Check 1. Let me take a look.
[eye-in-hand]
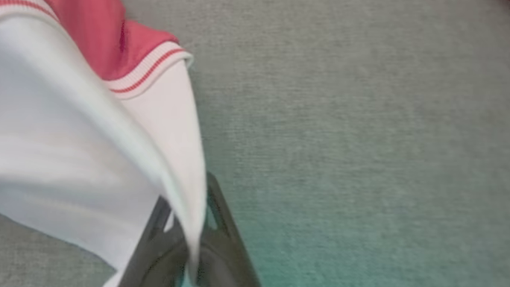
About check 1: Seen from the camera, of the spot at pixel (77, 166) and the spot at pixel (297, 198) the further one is the spot at pixel (297, 198).
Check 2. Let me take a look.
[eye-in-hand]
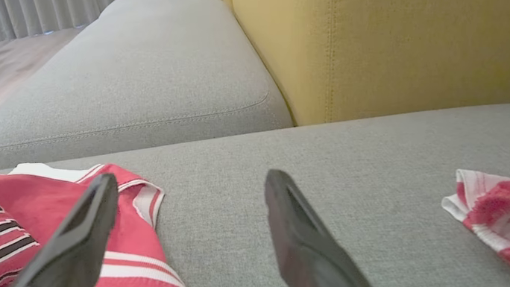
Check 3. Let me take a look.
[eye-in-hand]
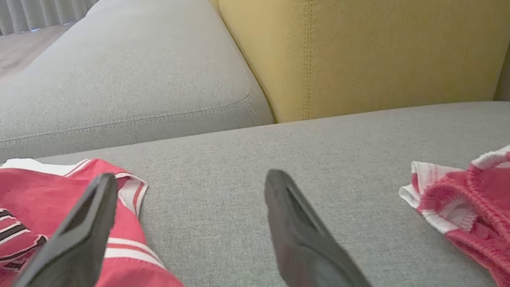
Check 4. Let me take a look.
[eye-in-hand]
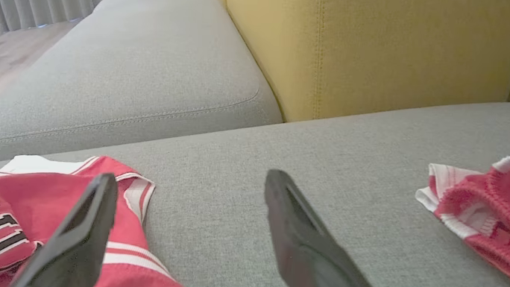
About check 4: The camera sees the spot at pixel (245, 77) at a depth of 25.7 in.
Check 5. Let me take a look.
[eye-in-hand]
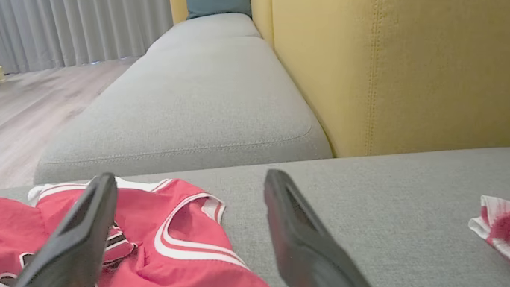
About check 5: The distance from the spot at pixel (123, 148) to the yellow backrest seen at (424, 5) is 19.7 in.
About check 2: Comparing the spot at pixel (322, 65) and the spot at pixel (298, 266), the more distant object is the spot at pixel (322, 65).
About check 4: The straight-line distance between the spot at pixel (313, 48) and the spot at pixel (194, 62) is 9.9 in.
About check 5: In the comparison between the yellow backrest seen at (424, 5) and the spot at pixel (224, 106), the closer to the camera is the yellow backrest seen at (424, 5).
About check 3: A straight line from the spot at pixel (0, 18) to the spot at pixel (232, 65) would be 142.5 in long.
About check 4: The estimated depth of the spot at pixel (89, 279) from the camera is 3.1 in.
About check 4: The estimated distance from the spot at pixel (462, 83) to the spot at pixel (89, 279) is 22.9 in.
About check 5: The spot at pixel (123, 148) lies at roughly 25.0 in from the camera.
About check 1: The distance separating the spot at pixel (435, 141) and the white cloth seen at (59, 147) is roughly 5.3 in.
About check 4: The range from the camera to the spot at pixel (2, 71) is 81.2 in.
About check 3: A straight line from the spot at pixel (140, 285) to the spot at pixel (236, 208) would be 4.6 in long.
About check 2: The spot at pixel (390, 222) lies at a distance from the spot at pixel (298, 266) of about 7.9 in.
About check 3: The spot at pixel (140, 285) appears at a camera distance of 7.1 in.
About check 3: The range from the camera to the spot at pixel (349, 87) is 21.3 in.
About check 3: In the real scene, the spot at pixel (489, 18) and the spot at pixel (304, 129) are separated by 12.0 in, point to point.
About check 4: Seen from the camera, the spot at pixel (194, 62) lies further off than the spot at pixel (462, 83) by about 5.3 in.
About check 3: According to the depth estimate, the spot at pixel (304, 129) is 16.7 in from the camera.
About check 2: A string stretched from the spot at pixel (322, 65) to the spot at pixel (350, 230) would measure 12.5 in.
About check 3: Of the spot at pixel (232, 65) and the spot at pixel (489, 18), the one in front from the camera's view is the spot at pixel (489, 18).
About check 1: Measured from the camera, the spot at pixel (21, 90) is 4.1 in away.
